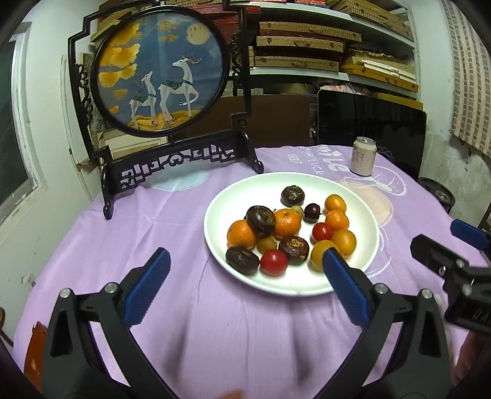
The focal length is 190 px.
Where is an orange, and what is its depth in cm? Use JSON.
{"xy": [241, 234], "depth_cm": 22.6}
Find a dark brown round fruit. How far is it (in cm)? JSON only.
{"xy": [292, 194], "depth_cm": 31.3}
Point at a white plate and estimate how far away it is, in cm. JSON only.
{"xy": [229, 207], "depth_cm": 30.9}
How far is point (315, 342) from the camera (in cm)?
13.7
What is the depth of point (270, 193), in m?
0.351
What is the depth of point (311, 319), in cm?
16.0
